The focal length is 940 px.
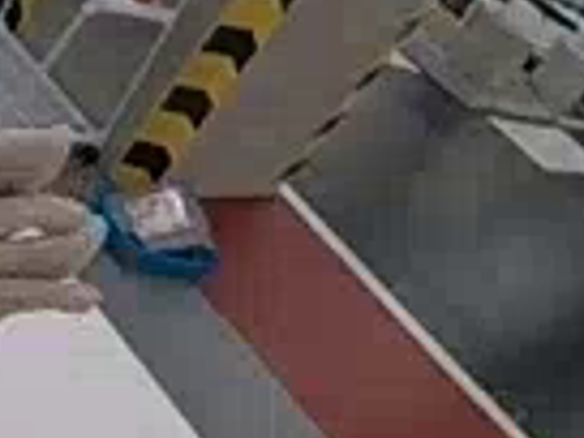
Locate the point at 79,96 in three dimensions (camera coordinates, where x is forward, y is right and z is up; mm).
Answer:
(2535, -594, 342)

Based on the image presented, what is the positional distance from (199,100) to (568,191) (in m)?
4.473

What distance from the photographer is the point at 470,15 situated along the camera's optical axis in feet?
22.465

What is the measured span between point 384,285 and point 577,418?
0.806 meters

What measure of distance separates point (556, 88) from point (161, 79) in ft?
19.815

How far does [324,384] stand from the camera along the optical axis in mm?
2450

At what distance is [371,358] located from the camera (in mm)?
2754

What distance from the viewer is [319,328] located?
2.683m

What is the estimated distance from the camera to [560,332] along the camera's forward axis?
400.4 centimetres

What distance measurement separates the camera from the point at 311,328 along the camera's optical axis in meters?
2.644

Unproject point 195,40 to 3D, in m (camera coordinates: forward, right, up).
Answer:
(2.375, -0.253, 0.455)

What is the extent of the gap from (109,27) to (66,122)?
0.285 meters

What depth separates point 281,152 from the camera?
2938mm

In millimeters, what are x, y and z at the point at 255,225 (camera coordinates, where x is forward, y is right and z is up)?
(2929, -126, -19)

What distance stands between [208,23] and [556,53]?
599.1 centimetres

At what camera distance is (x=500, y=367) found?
130.60 inches

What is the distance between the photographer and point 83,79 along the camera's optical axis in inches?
99.18

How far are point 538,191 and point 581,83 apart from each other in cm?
253.1
